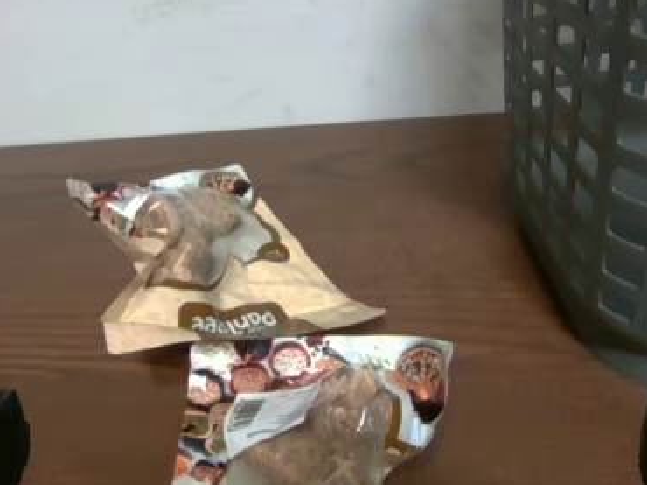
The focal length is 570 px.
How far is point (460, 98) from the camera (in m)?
0.599
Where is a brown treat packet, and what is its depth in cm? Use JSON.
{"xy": [315, 407], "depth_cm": 25.2}
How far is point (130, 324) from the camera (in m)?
0.292
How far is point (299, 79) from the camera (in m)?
0.598
